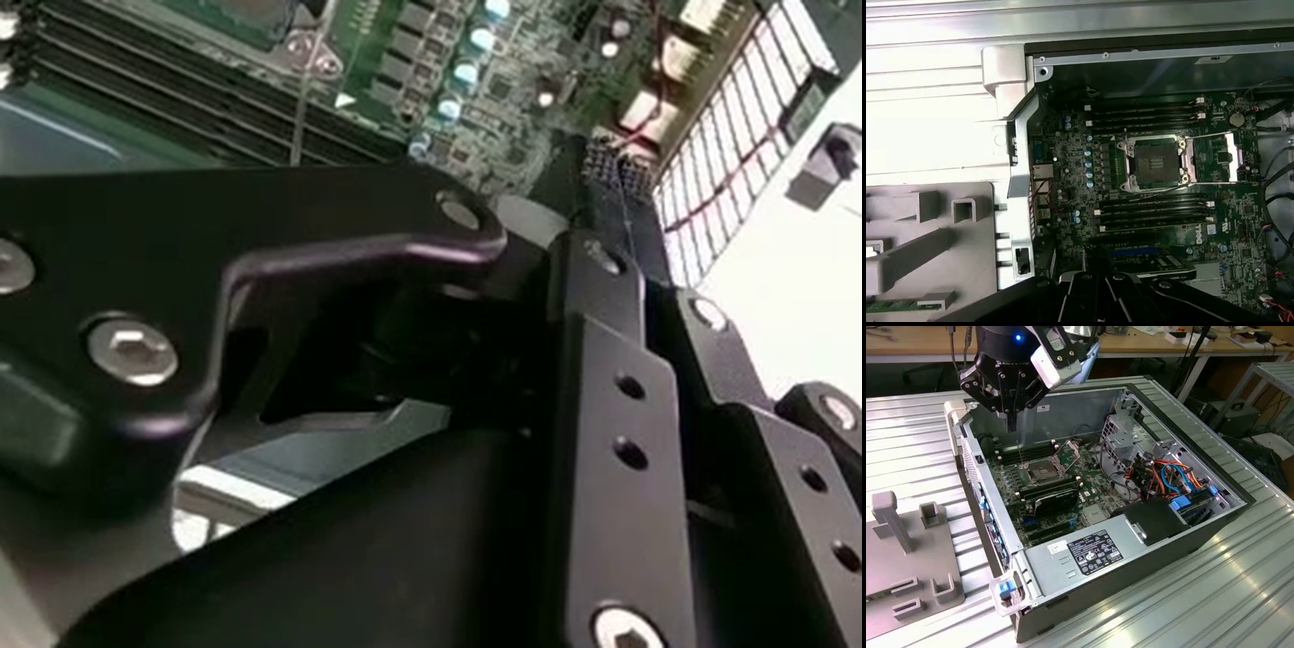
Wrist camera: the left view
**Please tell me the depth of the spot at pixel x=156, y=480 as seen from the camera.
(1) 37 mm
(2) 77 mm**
2

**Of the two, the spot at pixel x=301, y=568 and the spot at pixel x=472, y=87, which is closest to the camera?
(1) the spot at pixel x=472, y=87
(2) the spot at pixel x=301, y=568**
2

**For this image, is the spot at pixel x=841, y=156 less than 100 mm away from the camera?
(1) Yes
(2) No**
2

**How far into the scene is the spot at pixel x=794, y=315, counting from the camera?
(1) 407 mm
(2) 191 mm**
1

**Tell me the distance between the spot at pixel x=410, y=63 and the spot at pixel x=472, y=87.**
23 mm

